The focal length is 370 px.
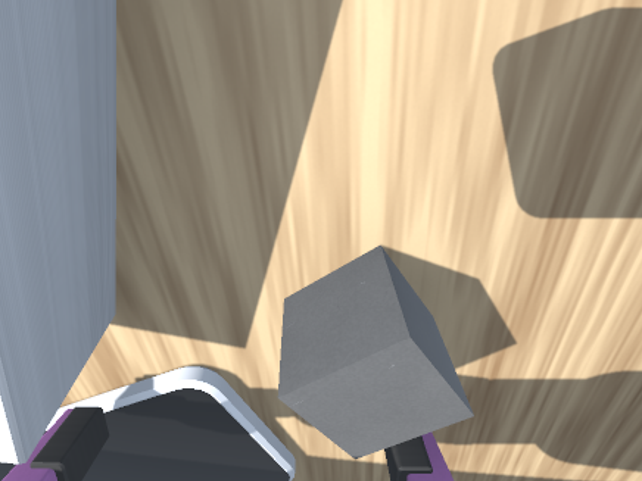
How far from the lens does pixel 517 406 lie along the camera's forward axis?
0.14 metres

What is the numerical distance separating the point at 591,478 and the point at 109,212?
0.22m

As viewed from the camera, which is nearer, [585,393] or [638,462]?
[585,393]

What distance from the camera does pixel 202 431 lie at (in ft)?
0.42

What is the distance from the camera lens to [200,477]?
0.472 ft

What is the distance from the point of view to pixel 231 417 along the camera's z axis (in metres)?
0.12

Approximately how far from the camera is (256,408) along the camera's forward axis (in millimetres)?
134

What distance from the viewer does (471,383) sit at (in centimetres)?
13.0

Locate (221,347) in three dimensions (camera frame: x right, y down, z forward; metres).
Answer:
(-0.032, 0.034, 0.116)

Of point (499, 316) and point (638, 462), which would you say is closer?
point (499, 316)

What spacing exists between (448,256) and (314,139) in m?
0.05

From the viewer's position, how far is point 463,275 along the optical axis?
10.4 centimetres

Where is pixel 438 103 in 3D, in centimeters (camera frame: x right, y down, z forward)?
(2.5, -2.9, 7.9)

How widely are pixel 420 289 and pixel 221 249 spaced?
0.185 ft

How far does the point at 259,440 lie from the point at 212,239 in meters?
0.08

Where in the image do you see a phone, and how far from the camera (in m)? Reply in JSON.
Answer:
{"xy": [146, 455], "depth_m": 0.134}

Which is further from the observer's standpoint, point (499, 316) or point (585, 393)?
point (585, 393)

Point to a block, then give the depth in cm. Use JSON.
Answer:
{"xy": [367, 359], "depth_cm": 7.4}

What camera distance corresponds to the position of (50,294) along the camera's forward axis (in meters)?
0.07
